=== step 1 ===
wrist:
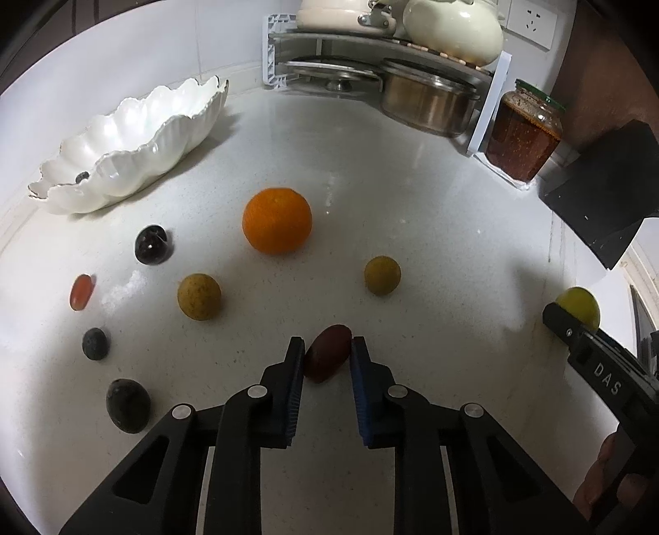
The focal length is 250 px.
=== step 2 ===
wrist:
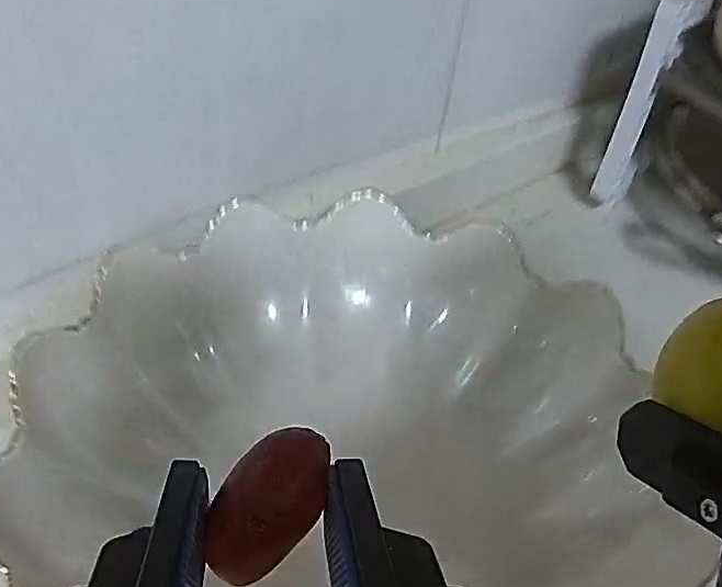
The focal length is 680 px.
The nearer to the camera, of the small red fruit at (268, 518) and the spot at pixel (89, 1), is the small red fruit at (268, 518).
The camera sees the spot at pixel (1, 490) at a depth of 20.3 cm.
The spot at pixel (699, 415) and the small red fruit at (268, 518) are 9.8 cm apart.
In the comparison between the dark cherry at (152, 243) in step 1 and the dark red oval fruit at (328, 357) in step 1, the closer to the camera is the dark red oval fruit.
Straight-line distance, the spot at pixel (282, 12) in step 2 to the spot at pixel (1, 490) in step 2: 22.0 cm.
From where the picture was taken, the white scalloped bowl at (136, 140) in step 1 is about 25.6 cm away.
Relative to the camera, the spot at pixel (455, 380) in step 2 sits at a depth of 32.5 cm.
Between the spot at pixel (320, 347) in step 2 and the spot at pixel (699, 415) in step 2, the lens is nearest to the spot at pixel (699, 415) in step 2.
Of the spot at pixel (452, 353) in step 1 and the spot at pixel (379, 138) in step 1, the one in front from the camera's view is the spot at pixel (452, 353) in step 1.
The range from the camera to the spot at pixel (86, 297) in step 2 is 29.1 cm.
